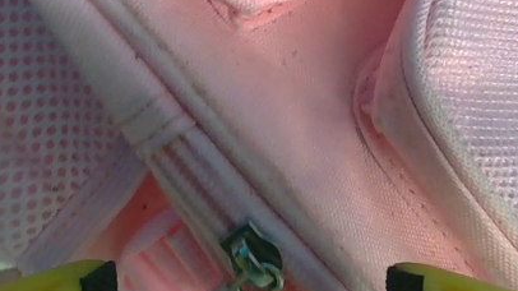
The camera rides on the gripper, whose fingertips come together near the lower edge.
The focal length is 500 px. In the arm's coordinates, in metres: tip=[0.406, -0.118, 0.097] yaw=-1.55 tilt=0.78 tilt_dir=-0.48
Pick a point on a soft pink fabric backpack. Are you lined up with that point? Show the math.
Soft pink fabric backpack: at (357, 19)
Where the gripper would land, going straight down: (246, 286)
Offset right in the image ≈ 0.031 m
Offset up in the image ≈ 0.059 m
Image right, in the arm's axes = (cos(yaw), sin(yaw)) = (cos(-1.55), sin(-1.55)) = (0.021, -1.000)
Image up, in the arm's axes = (-sin(yaw), cos(yaw)) = (1.000, 0.021)
Move = offset right * image right + offset up * image up = 0.031 * (0.021, -1.000) + 0.059 * (1.000, 0.021) = (0.060, -0.030) m
Goal = tip + move = (0.406, -0.118) + (0.060, -0.030) = (0.466, -0.148) m
Distance to move = sqrt(0.060^2 + (-0.030)^2) = 0.067 m
Lined up (within 0.02 m)? 0.067 >= 0.02, so no
